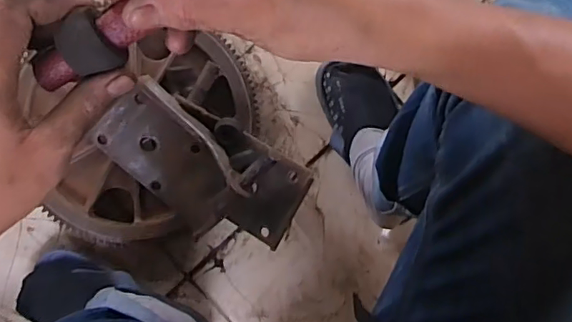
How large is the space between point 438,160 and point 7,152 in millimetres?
298

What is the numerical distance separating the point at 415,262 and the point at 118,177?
0.41 metres

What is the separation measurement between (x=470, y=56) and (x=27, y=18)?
7.94 inches

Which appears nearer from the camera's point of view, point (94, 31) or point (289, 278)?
point (94, 31)

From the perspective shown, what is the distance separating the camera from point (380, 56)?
0.24 meters

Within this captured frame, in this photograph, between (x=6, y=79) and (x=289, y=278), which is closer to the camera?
(x=6, y=79)

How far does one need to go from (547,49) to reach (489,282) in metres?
0.21

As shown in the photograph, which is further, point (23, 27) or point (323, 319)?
point (323, 319)

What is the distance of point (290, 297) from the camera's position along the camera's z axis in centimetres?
76.4

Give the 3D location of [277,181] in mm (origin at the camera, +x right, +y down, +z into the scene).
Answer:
(-11, 26, 666)

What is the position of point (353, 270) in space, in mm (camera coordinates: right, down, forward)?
(99, 160, 777)

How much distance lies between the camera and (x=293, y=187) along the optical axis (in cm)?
64.9

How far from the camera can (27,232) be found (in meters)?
0.71

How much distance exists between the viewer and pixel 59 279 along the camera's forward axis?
27.26 inches

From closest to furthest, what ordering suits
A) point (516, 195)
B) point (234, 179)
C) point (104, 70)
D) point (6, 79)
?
point (6, 79), point (104, 70), point (516, 195), point (234, 179)

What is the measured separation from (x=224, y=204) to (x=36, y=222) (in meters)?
0.27

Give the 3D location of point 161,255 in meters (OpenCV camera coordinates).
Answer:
(-0.170, 0.129, 0.726)

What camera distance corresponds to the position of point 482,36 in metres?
0.24

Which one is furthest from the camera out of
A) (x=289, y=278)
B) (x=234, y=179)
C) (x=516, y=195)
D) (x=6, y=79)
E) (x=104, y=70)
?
(x=289, y=278)

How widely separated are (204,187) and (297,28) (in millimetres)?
457

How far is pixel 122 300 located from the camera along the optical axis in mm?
575

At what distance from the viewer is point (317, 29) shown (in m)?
0.23

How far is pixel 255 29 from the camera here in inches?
9.45
